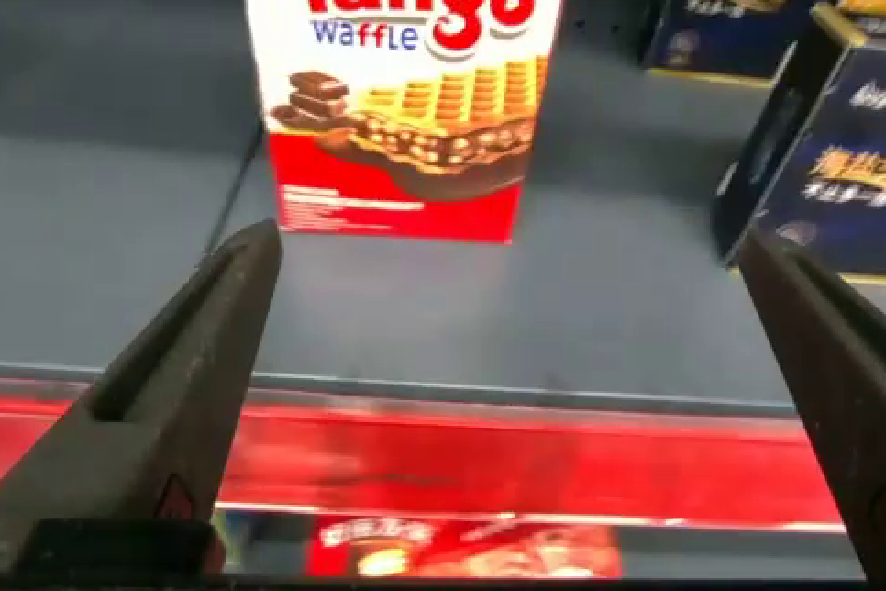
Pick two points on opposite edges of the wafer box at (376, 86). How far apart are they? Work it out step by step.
Actual size ≈ 9.9 cm
Edges: (259, 86), (543, 86)
Size in the image = 543 - 259 = 284 px
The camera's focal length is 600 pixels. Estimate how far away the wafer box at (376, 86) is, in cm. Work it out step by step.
Distance from the camera = focal length · actual size / size in the image = 600 · 9.9 / 284 = 20.9 cm
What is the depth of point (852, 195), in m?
0.24
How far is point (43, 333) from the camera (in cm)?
20.8
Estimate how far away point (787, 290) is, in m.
0.10
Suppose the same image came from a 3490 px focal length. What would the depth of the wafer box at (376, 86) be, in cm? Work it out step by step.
Distance from the camera = focal length · actual size / size in the image = 3490 · 9.9 / 284 = 121.7 cm
